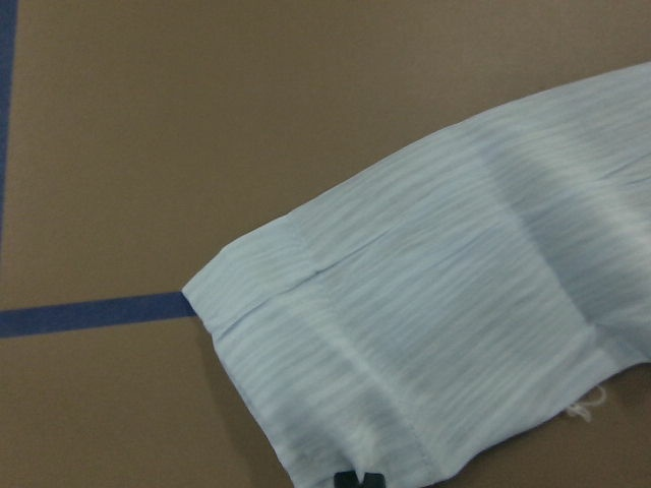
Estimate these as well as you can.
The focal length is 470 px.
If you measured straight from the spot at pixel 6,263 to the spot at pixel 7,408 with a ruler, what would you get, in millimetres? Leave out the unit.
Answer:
58
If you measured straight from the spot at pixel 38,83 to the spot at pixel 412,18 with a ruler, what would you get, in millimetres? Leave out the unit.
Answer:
194
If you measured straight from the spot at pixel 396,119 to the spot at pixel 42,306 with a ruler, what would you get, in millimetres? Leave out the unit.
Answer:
181
